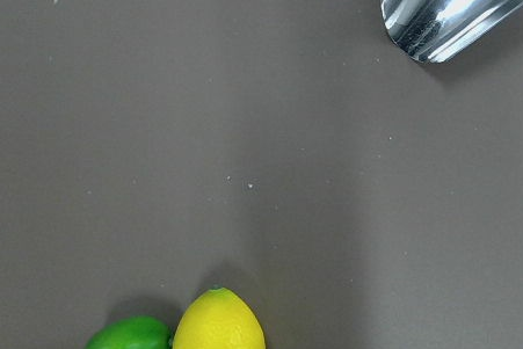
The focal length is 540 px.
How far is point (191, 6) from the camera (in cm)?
46.3
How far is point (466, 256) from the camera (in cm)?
40.2
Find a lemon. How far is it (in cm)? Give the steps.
Pixel: (219, 339)
Edges: (175, 333), (262, 333)
Size in pixels = 262 − 175 = 87 px
True size ≈ 6.1 cm
Distance = focal length × true size ÷ size in pixels = 540 × 6.1 ÷ 87 = 37.9 cm
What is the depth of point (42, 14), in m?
0.485
